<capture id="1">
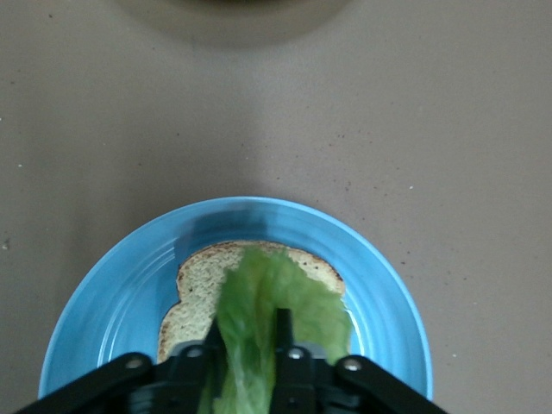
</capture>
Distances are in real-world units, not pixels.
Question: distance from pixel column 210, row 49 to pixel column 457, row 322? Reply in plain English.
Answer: Close to 23.2 cm.

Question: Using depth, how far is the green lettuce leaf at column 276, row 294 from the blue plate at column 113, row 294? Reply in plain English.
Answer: About 8.4 cm.

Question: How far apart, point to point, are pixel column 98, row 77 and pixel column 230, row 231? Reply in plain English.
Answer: Somewhere around 12.1 cm.

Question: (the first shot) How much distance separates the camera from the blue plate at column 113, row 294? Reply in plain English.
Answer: About 16.9 cm.

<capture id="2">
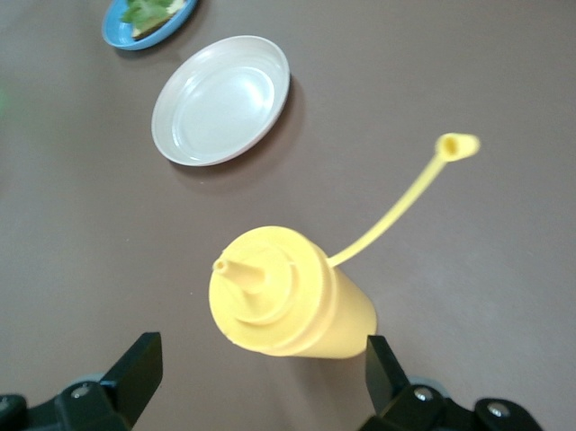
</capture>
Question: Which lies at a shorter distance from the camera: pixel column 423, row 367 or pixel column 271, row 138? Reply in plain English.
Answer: Pixel column 423, row 367 sits closer.

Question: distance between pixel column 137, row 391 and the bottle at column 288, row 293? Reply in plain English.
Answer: It comes to 6.8 cm.

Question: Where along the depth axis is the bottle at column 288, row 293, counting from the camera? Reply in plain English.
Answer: 15.2 cm or so.

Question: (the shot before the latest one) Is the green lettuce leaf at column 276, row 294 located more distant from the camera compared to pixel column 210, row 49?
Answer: no

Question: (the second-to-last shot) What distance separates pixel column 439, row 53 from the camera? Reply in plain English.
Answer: The camera is 22.1 cm from pixel column 439, row 53.

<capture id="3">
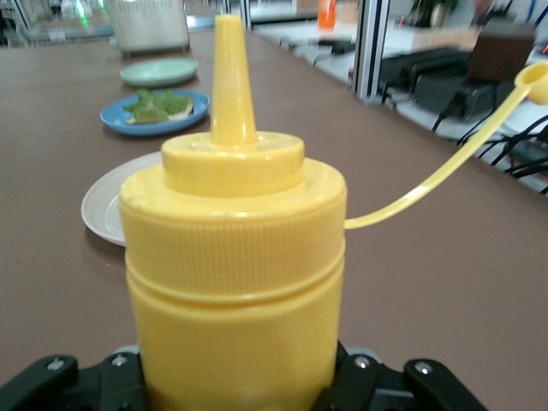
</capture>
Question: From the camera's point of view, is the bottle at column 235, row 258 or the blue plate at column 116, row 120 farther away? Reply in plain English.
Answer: The blue plate sits farther back.

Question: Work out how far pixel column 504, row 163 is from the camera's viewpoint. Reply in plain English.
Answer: The depth is 45.2 cm.

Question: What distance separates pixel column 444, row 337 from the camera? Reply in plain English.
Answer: Close to 24.2 cm.

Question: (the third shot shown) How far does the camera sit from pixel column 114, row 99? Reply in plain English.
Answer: It's about 74.4 cm away.

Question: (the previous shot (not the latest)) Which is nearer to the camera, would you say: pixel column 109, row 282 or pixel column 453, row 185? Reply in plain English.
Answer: Pixel column 453, row 185 is the nearer one.

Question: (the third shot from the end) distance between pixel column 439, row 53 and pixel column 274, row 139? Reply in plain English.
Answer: Somewhere around 12.7 cm.

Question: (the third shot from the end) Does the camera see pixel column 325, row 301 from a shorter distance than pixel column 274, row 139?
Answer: yes

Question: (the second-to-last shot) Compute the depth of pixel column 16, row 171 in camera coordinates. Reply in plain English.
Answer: 59.4 cm, roughly.

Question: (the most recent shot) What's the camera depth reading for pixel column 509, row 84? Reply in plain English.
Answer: Approximately 56.1 cm.

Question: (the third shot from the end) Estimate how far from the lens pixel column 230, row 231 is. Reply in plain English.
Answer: Roughly 18.7 cm.

